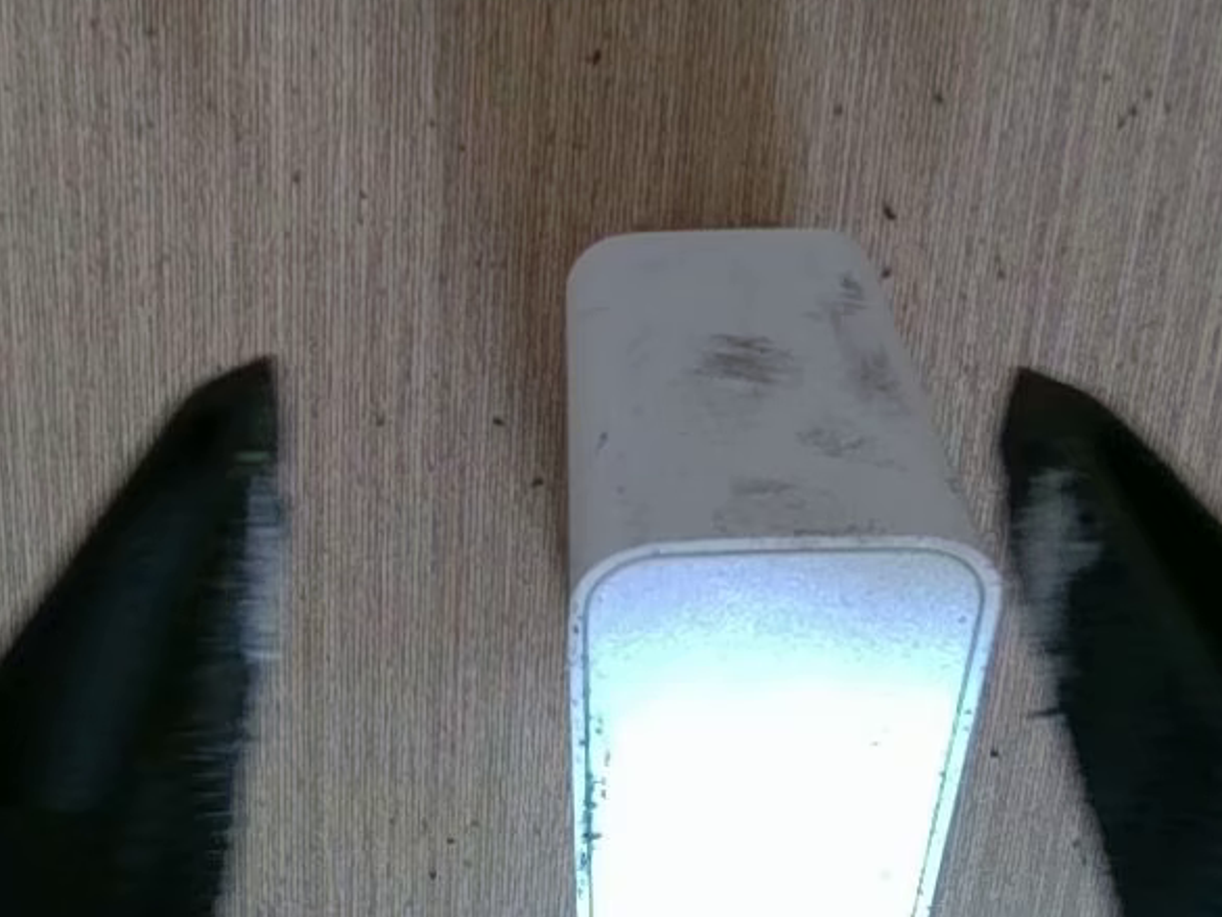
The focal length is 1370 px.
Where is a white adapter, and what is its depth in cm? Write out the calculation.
Pixel: (782, 577)
Opposite edges: (570, 631), (992, 627)
Apparent span = √((992 − 570)² + (631 − 627)²) = 422 px
Real span ≈ 2.5 cm
Distance from the camera = focal length × real span / apparent span = 1370 × 2.5 / 422 = 8.1 cm
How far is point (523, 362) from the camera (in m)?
0.143
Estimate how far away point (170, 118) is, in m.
0.134
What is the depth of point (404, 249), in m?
0.139
